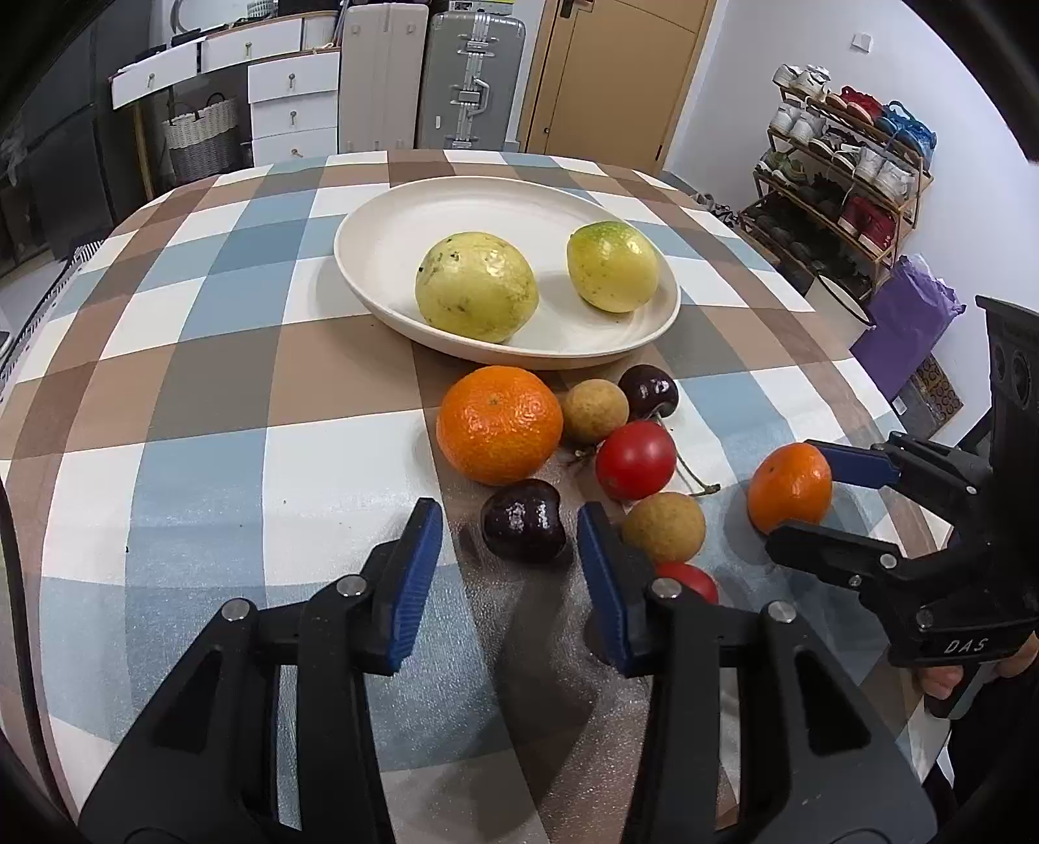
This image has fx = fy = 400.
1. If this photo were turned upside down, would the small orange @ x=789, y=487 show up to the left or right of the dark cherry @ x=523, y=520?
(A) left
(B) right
A
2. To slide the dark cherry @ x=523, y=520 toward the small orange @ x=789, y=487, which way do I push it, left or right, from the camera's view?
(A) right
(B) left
A
